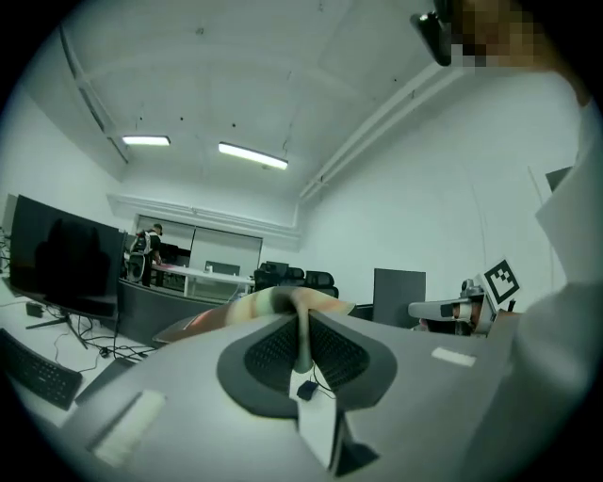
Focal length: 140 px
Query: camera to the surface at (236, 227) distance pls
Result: About 3.204 m.
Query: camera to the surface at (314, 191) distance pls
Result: About 2.983 m.
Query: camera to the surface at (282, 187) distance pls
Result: About 3.781 m.
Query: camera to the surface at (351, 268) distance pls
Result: About 1.918 m.
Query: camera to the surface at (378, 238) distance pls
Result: About 1.611 m.
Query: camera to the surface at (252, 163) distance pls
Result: About 2.952 m.
